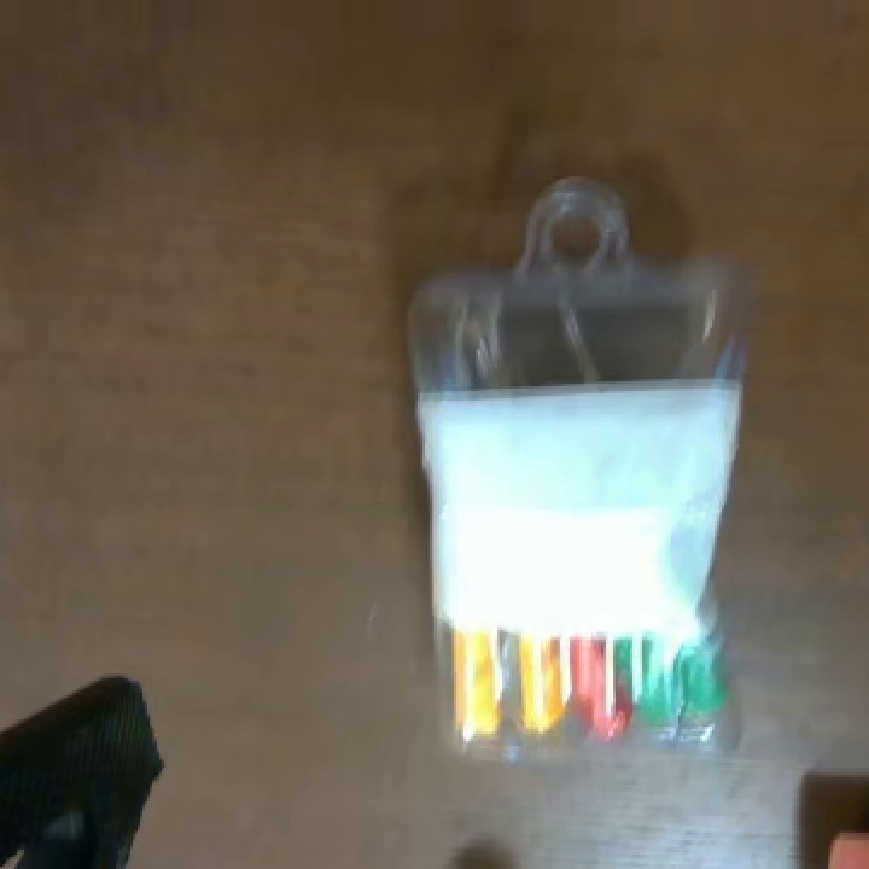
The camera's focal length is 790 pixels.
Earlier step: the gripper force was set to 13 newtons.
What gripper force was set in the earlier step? The gripper force was set to 13 newtons.
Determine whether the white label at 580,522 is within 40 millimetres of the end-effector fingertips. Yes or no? no
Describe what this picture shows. A clear plastic packet with a hanging loop, a bright white label and yellow, red and green items inside lies on a brown surface, with part of a dark gripper finger at the lower left.
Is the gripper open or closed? The gripper looks open, with a wide gap between the dark finger at the lower left and the part at the lower right edge.
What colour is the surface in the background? The surface in the background is brown.
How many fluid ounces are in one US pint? There are 16 US fluid ounces in one US pint.
